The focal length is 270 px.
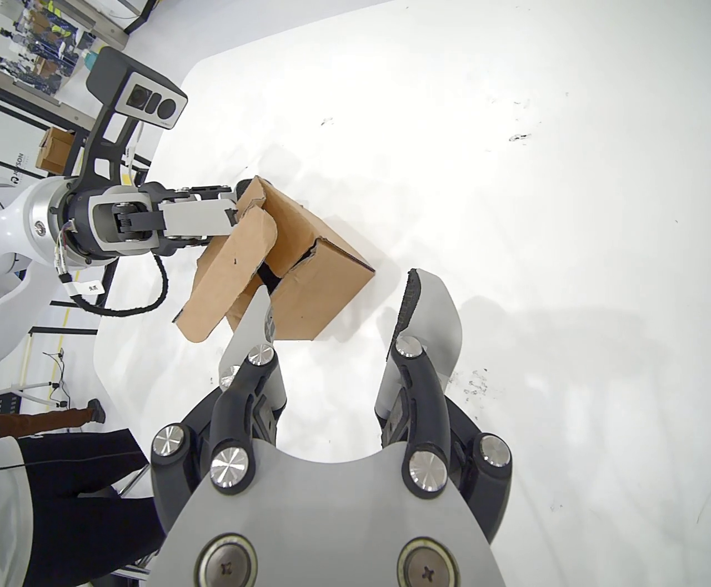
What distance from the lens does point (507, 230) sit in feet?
0.559

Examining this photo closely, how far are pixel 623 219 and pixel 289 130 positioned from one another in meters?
0.306

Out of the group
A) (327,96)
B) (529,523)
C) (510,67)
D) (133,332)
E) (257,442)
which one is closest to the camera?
(257,442)

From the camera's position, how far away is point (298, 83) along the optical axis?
1.001 ft

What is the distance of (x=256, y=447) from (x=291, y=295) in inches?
4.46

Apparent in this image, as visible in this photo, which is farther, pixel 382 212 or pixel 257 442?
pixel 382 212

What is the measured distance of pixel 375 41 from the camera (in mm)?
254

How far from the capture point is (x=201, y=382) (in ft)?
1.004

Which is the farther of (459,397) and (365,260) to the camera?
(365,260)

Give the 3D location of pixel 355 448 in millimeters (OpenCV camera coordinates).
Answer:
(12, 121, 200)

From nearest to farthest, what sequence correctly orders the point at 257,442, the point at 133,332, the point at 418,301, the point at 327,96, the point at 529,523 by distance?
1. the point at 257,442
2. the point at 418,301
3. the point at 529,523
4. the point at 327,96
5. the point at 133,332

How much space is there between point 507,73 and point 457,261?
148 millimetres

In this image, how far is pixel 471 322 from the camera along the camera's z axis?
0.569 ft

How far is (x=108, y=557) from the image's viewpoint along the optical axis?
0.498 metres

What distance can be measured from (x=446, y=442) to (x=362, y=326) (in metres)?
0.152

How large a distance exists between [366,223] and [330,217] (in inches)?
1.58

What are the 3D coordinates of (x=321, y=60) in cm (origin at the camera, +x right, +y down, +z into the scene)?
(-2.0, -25.6, 29.1)

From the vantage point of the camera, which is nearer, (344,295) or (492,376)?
(492,376)

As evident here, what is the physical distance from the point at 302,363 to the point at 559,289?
198mm

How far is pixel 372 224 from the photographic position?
22.5cm

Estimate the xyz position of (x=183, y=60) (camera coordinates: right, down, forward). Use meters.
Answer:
(-1.288, -1.883, 2.114)

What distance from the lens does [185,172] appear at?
40.7 cm

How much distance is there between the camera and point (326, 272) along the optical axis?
17.6cm
